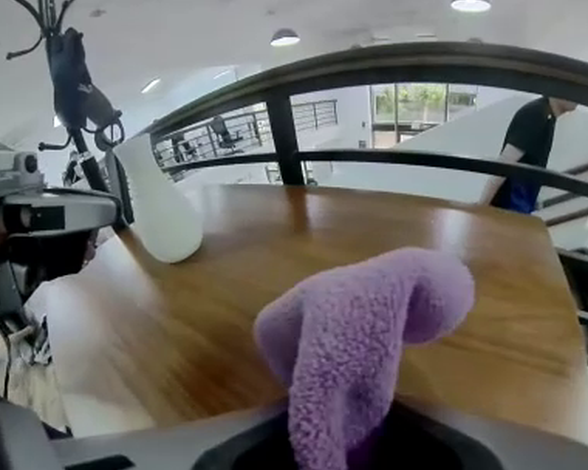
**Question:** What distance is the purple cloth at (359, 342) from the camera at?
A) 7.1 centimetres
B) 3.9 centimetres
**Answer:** A

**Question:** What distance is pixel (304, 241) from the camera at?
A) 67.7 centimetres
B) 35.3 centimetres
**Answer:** B

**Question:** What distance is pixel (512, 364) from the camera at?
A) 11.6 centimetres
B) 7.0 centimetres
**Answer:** A

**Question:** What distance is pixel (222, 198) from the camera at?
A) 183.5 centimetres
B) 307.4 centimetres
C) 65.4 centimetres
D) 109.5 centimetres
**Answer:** C

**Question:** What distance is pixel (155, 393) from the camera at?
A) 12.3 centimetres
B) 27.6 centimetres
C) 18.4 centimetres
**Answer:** C

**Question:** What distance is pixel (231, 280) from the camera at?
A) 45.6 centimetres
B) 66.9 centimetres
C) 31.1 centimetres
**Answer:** C

